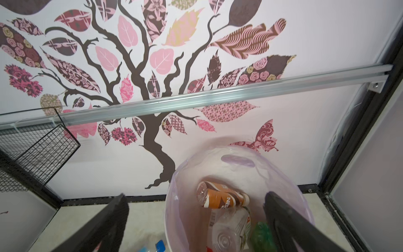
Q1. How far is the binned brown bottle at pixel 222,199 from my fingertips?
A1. 29.8cm

